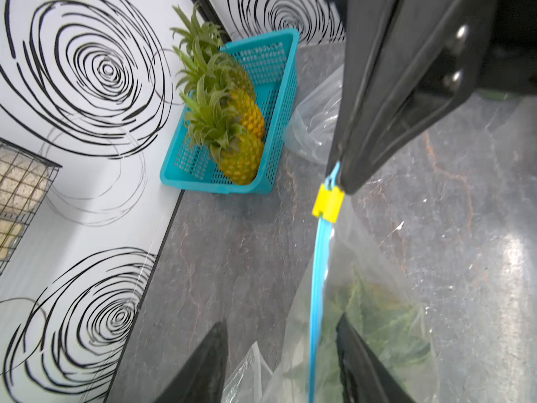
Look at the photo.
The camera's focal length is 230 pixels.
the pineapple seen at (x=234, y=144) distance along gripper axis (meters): 0.318
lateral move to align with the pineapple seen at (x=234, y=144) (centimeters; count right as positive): -7.7
